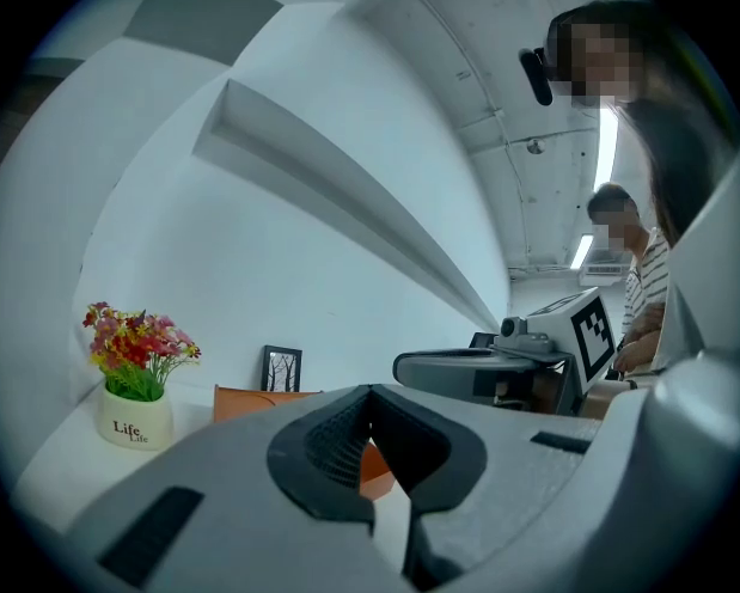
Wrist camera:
Query: Relative to the camera, is the container at (251, 403) nearer than pixel (451, 338)? Return a boolean.
Result: true
Query: how far away is pixel (500, 398) from the camera in this shot
Result: about 9.8 centimeters
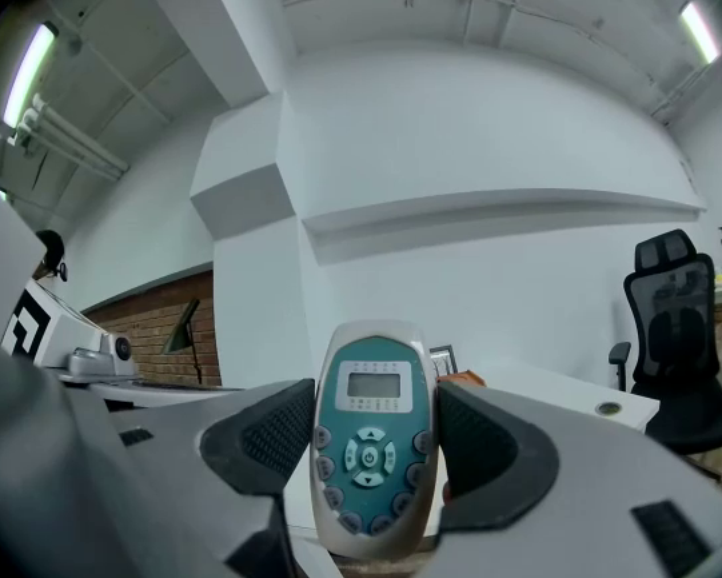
Query: Relative to the camera, is pixel (438, 194) nearer than the remote control at (369, 433)? Return a boolean.
Result: false
Query: how far away is pixel (377, 174) from the camera in this shot
Result: about 73.6 centimeters
